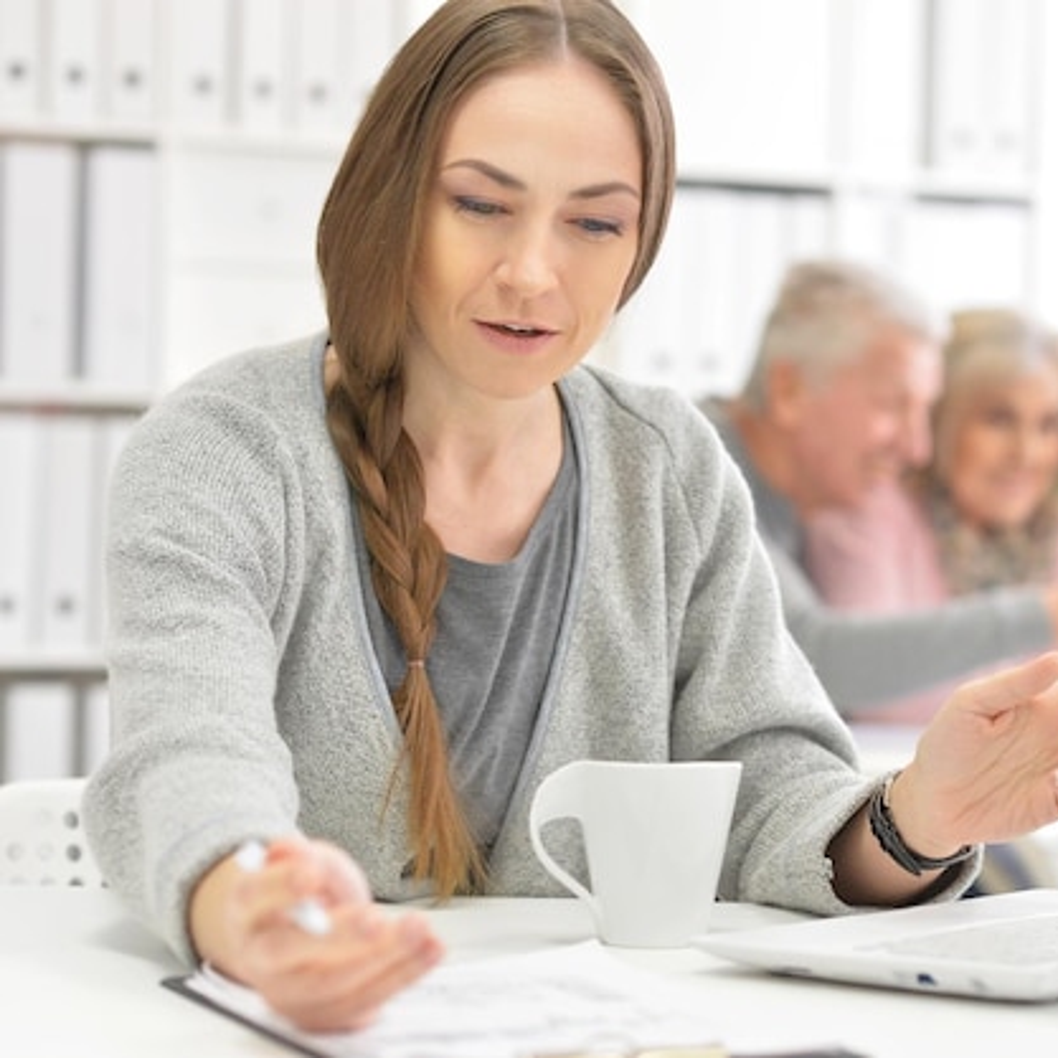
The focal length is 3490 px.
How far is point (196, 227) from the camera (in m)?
4.864
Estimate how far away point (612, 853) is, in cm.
202.5
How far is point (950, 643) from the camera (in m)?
4.575
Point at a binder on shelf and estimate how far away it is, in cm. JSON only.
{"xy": [120, 267], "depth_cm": 470.9}
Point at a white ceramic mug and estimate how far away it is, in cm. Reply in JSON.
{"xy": [643, 843], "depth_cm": 202.4}
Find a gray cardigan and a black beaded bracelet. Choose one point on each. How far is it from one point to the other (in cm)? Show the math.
Gray cardigan: at (320, 701), depth ≈ 223.6 cm
Black beaded bracelet: at (896, 838), depth ≈ 217.7 cm
Difference across the image ≈ 37.7 cm
Depth difference = 223.6 - 217.7 = 5.9 cm
Total distance = √(difference across the image² + depth difference²) = √(37.7² + 5.9²) = 38.2 cm
